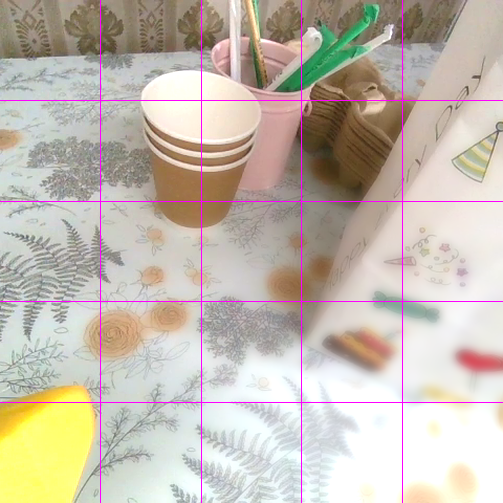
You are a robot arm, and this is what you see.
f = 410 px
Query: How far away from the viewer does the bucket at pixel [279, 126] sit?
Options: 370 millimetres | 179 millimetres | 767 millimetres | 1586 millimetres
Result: 370 millimetres
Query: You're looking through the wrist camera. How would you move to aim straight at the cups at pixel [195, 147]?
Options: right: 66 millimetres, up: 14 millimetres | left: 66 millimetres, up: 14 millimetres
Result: left: 66 millimetres, up: 14 millimetres
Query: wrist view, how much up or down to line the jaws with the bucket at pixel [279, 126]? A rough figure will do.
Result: up: 13 millimetres
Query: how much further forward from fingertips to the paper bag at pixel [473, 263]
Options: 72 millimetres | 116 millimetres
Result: 116 millimetres
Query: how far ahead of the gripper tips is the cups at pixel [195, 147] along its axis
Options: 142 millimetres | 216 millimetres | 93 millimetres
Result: 216 millimetres
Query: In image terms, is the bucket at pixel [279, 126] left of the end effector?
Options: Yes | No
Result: Yes
